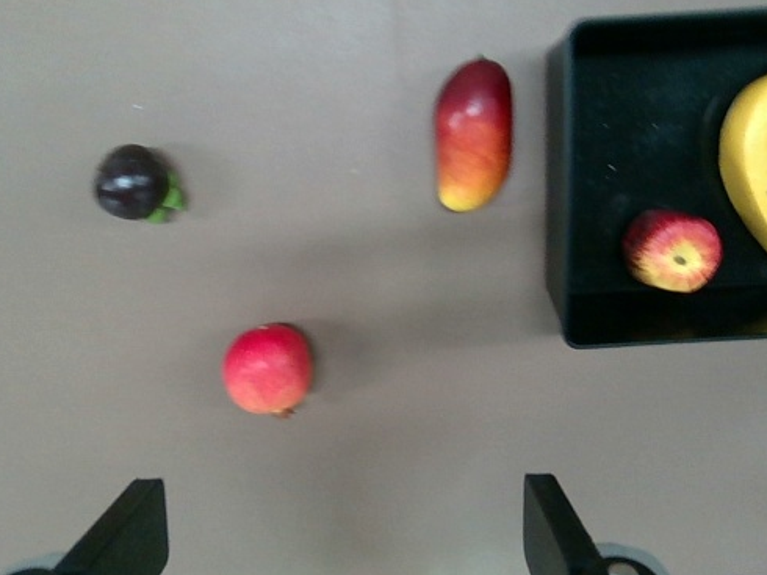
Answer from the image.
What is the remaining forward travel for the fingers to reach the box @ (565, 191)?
28.3 cm
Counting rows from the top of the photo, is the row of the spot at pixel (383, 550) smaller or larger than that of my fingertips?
larger
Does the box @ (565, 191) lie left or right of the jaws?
right
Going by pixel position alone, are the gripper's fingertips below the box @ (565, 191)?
yes
